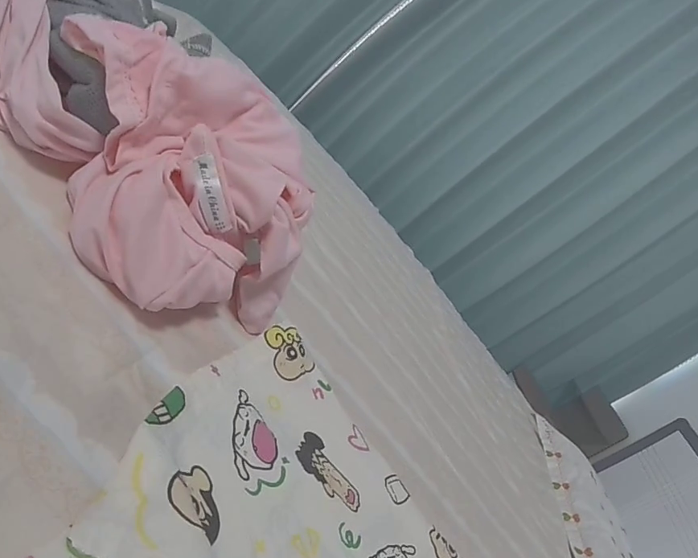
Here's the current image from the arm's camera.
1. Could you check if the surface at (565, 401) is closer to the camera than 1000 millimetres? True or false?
False
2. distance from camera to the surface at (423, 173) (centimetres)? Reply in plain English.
The depth of the surface at (423, 173) is 143.7 centimetres.
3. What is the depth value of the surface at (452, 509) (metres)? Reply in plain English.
Seen from the camera, the surface at (452, 509) lies at a depth of 0.383 metres.
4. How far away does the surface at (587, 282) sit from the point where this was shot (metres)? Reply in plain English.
The distance from the camera to the surface at (587, 282) is 1.461 metres.
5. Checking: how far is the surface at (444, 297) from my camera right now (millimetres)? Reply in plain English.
The distance from the camera to the surface at (444, 297) is 1187 millimetres.
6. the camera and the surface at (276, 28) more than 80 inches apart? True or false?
False
